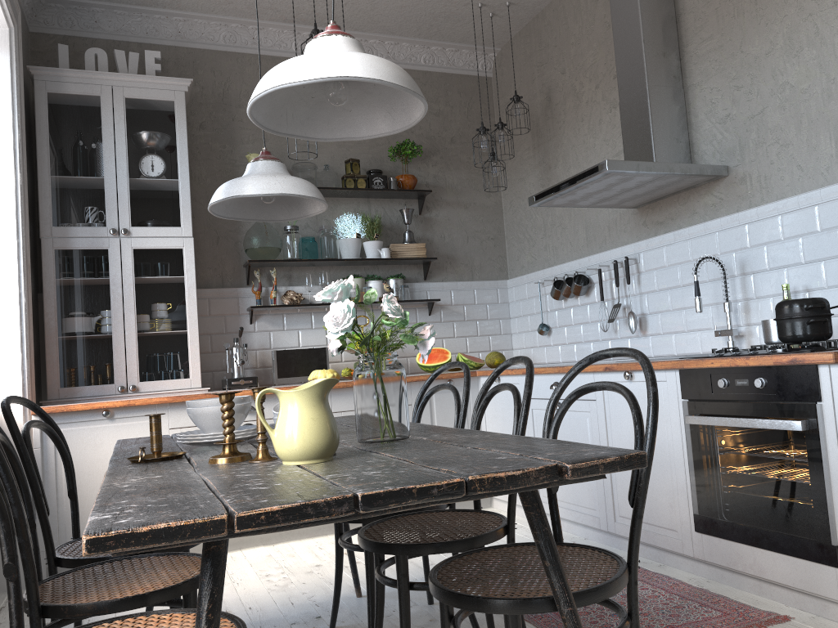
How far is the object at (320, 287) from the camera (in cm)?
493.6
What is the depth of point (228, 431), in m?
1.588
